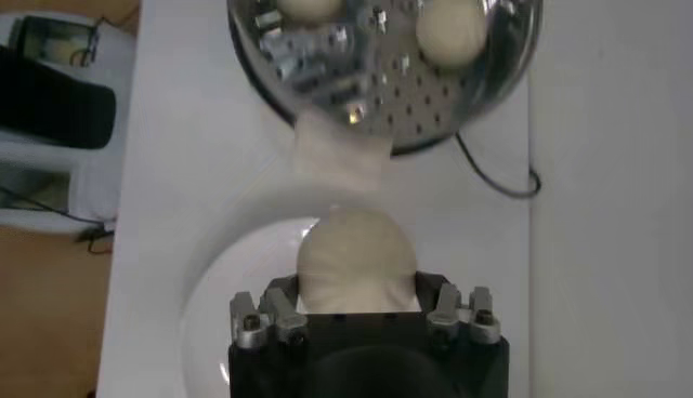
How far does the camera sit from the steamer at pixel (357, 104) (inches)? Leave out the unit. 14.7
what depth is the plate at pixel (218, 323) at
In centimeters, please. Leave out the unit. 45.2
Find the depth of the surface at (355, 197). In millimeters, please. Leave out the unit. 517
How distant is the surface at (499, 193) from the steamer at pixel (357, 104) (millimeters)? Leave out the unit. 311
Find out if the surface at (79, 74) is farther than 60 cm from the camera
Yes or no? Yes
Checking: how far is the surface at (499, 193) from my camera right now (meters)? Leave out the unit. 0.564
